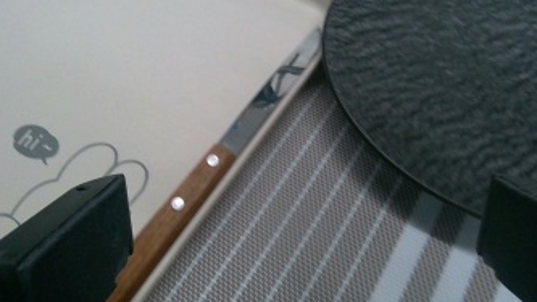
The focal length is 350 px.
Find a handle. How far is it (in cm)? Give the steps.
Position in the image: (165, 226)
Edge pixels: (144, 227), (168, 246)
Size in pixels = √((168 − 144)² + (246 − 227)²) = 31 px
True size ≈ 1.4 cm
Depth = focal length × true size ÷ size in pixels = 350 × 1.4 ÷ 31 = 15.8 cm
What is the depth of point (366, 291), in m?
0.16
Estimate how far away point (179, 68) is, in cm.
21.9
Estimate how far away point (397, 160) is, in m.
0.16
